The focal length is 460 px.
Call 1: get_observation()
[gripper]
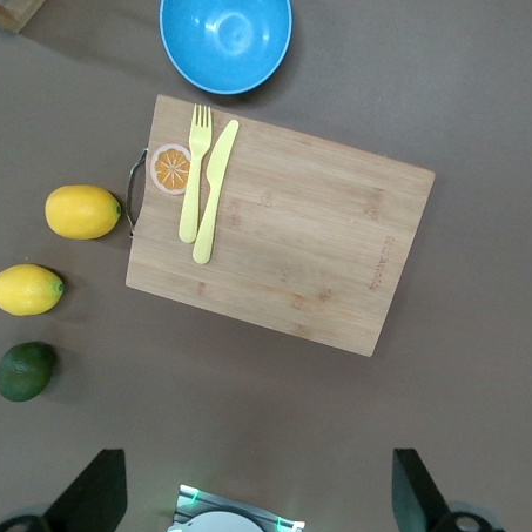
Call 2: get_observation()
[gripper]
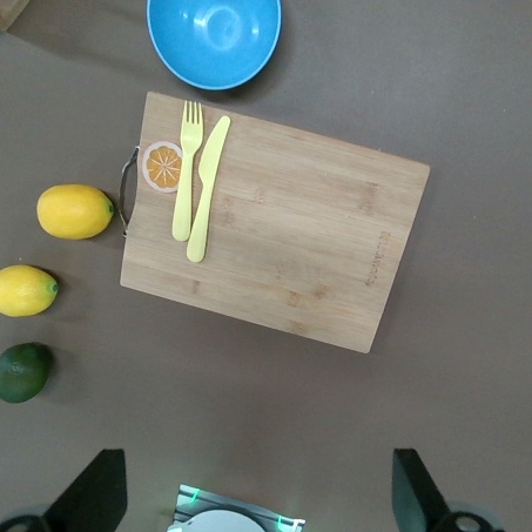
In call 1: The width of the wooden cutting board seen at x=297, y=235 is 32.5 cm.
